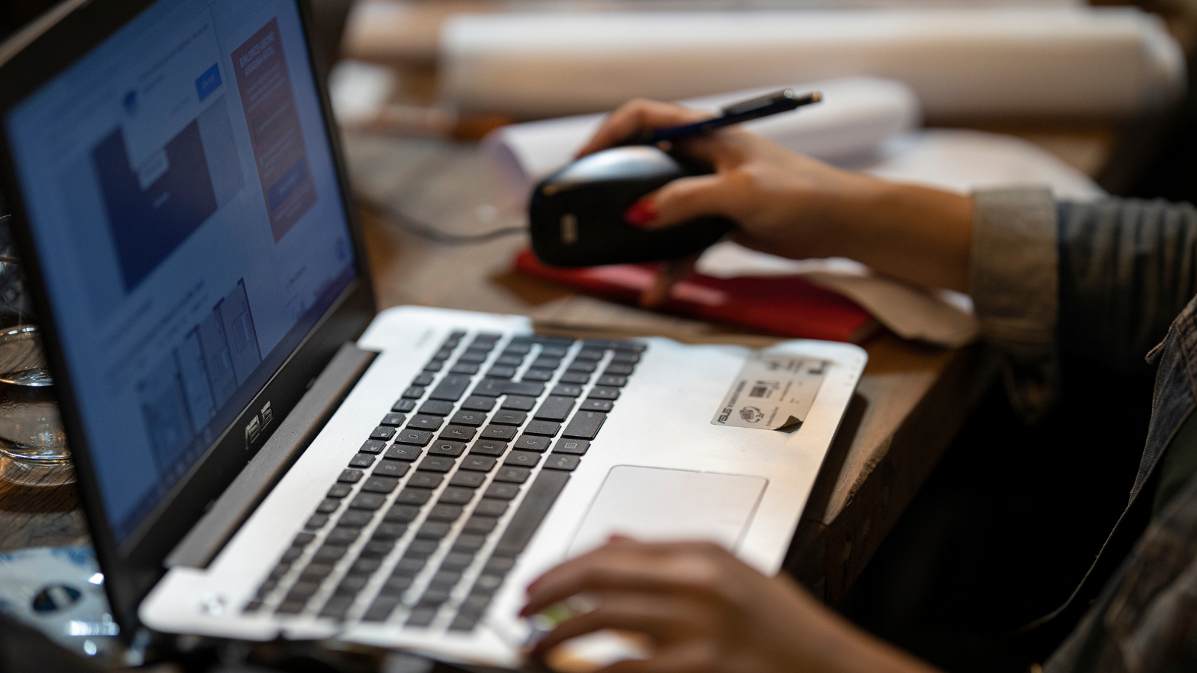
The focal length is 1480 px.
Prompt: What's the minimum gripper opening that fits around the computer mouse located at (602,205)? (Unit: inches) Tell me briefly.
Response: The computer mouse located at (602,205): about 2.5 in.

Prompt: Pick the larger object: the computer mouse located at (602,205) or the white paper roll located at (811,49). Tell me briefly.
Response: The white paper roll is bigger.

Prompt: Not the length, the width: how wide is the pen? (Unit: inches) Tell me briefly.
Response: My estimate is 0.4 in.

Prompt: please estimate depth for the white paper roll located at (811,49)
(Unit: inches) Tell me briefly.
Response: Approximately 43.6 in.

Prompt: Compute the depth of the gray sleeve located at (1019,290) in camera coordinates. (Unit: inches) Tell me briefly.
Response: 31.9 in or so.

